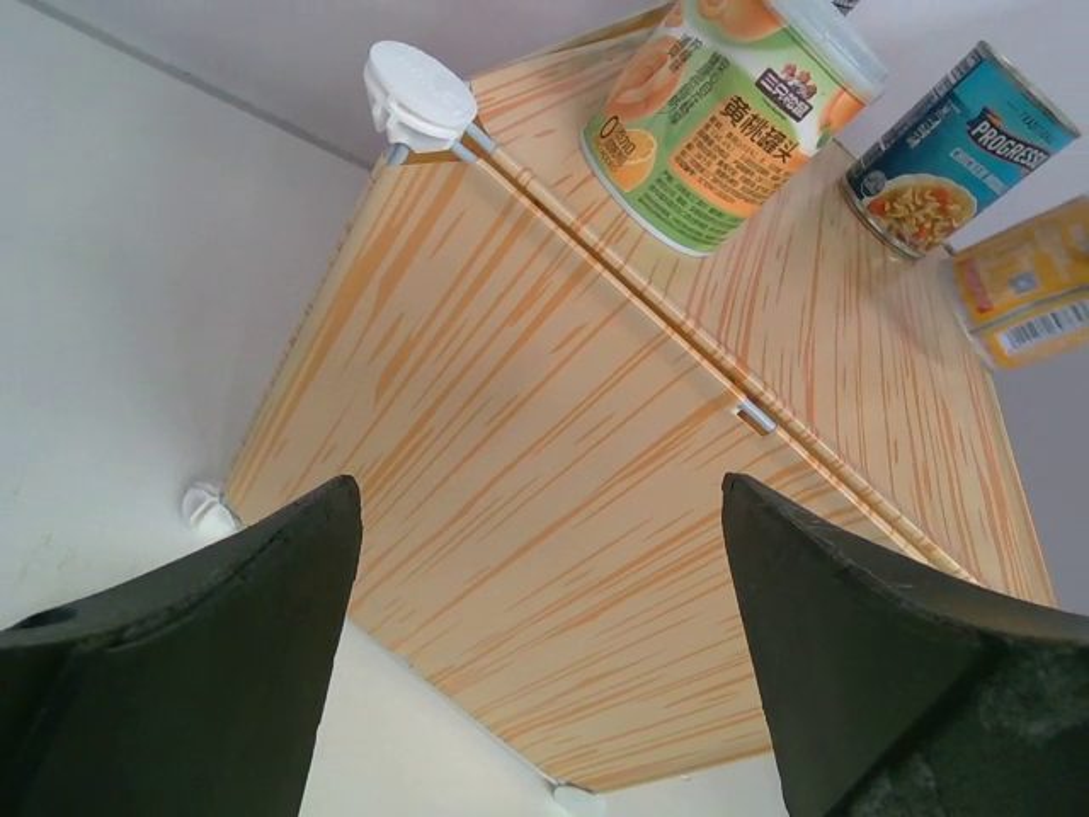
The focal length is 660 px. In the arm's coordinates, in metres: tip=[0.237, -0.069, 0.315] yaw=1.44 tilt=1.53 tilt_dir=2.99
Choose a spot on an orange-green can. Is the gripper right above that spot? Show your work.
Orange-green can: pixel (1018, 285)
Where the gripper would land: (232, 734)
Gap right in the image ≈ 0.220 m
Gap up in the image ≈ 0.148 m
Image right, in the arm's axes = (cos(yaw), sin(yaw)) = (cos(1.44), sin(1.44)) = (0.130, 0.991)
Image up, in the arm's axes = (-sin(yaw), cos(yaw)) = (-0.991, 0.130)
Move = gap right * image right + gap up * image up = 0.220 * (0.130, 0.991) + 0.148 * (-0.991, 0.130) = (-0.118, 0.237) m
New position = tip + move = (0.237, -0.069) + (-0.118, 0.237) = (0.119, 0.168) m
Length of the move = sqrt((-0.118)^2 + 0.237^2) = 0.265 m
Lined up (within 0.02 m)? 0.265 >= 0.02, so no
